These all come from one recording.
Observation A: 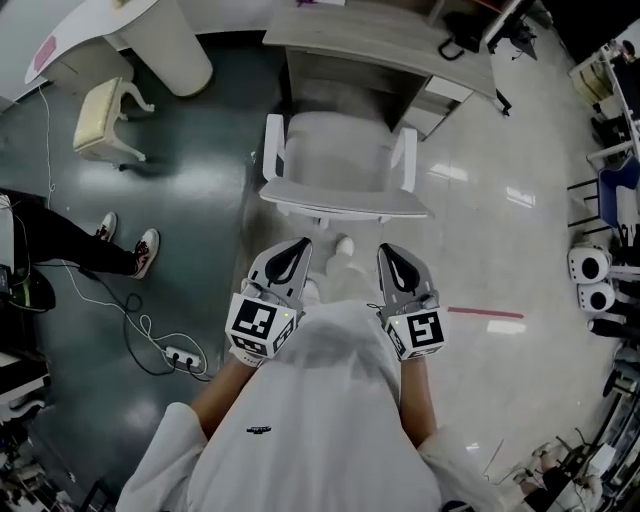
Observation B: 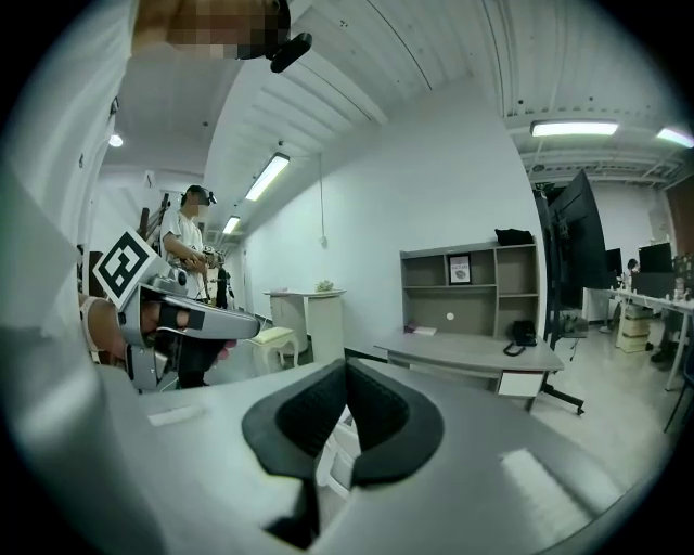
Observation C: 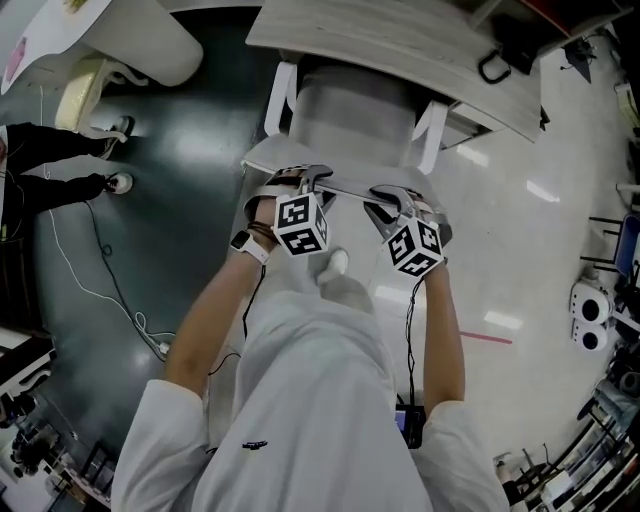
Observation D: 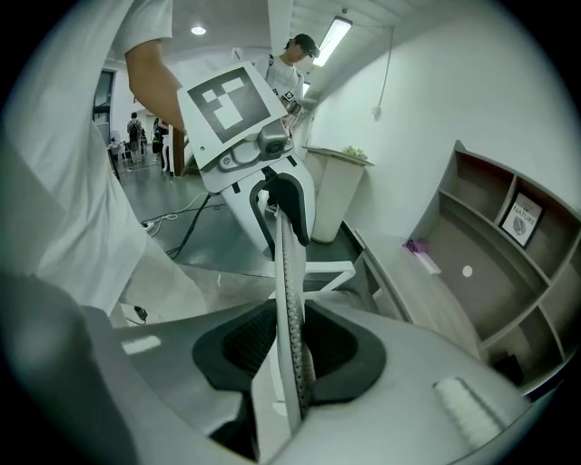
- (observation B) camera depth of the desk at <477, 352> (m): 0.68
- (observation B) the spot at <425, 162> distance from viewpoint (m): 1.08
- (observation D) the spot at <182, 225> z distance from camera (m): 1.06
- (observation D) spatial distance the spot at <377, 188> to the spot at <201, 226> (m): 1.59
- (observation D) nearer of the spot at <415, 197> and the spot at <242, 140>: spot at <242, 140>
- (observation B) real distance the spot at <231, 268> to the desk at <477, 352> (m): 6.37
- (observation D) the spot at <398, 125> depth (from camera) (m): 0.75
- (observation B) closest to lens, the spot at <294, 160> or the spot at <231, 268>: spot at <294, 160>
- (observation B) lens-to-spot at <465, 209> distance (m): 0.94
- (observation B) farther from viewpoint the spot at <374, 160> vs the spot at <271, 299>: spot at <271, 299>
